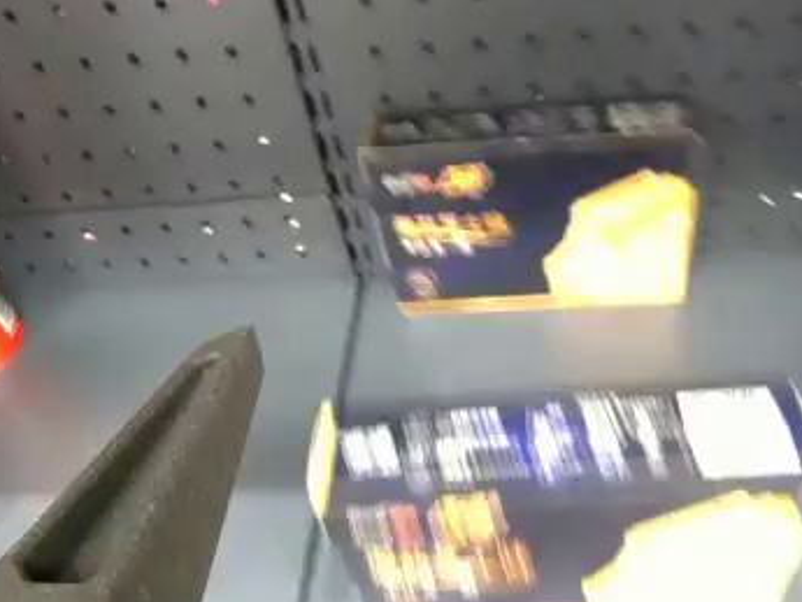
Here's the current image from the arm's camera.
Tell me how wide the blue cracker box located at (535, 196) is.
0.117 m
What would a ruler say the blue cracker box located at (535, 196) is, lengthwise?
0.182 m
